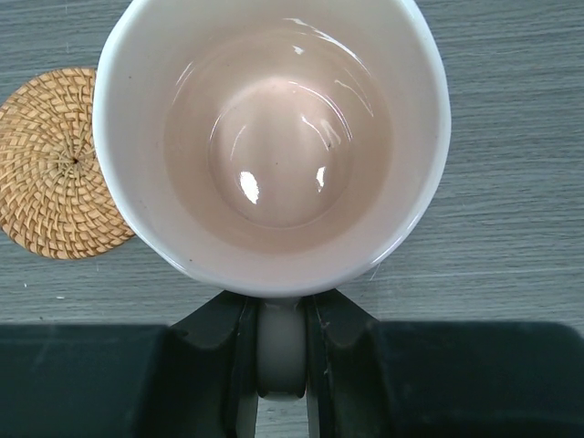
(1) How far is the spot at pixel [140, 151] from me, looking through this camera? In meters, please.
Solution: 0.097 m, roughly.
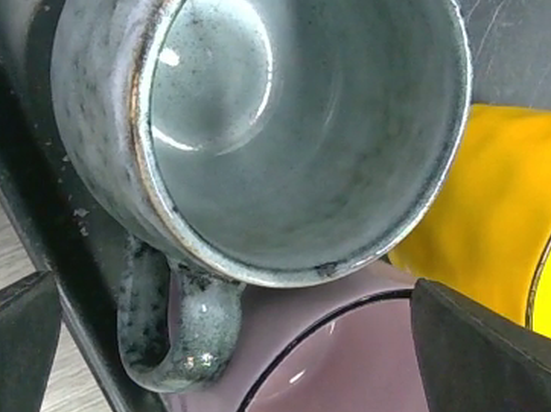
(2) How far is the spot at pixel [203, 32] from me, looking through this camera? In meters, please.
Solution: 0.185 m, roughly.
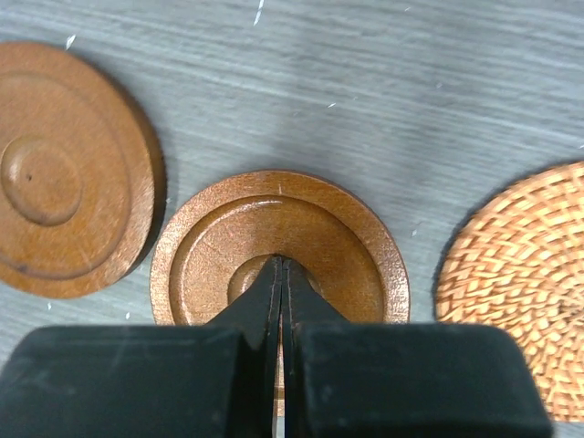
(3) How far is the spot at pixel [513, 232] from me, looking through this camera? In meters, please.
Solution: 0.132 m, roughly.
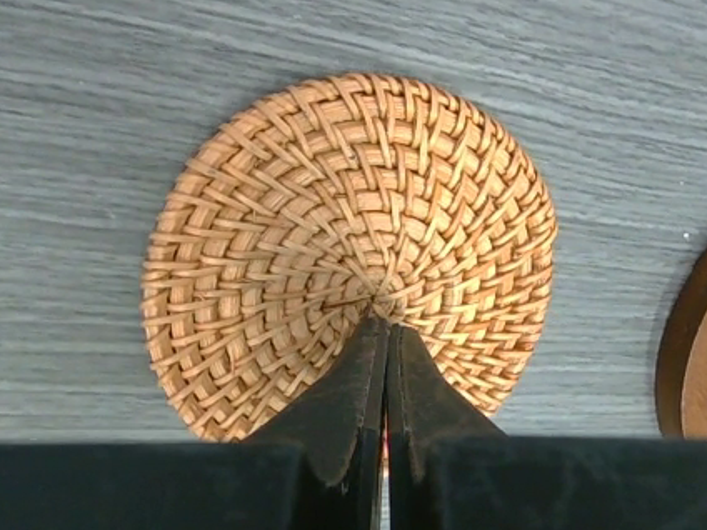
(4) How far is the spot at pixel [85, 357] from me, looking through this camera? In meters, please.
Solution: 0.144 m, roughly.
